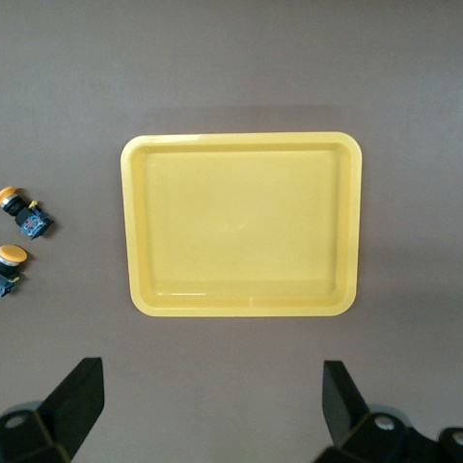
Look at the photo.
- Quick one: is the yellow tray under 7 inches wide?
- no
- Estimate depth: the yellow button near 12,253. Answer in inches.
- 21.8 inches
